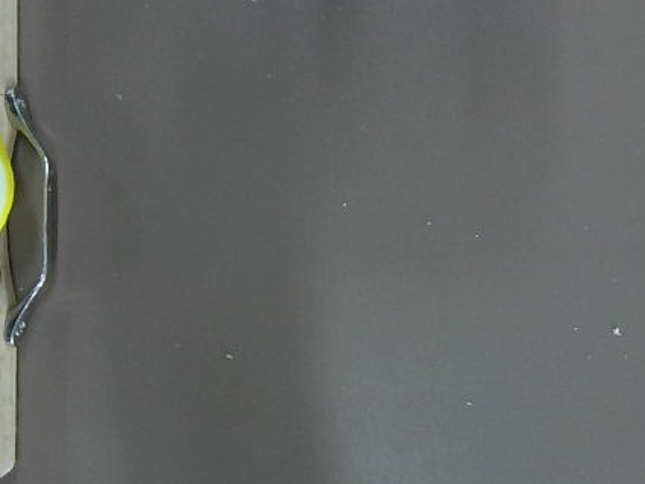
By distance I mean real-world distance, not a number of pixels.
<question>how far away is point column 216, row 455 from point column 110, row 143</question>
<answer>Estimated: 0.15 m.</answer>
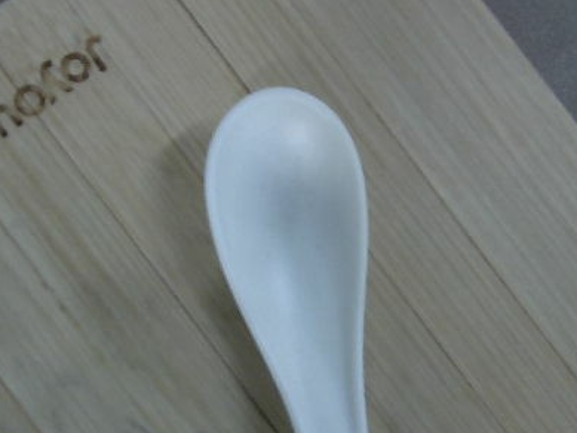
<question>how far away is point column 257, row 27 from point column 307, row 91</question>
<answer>Estimated: 0.02 m.</answer>
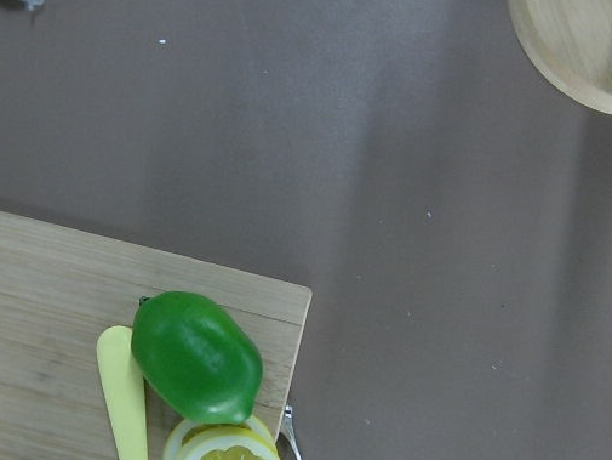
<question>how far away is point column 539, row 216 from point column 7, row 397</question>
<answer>Estimated: 0.30 m.</answer>
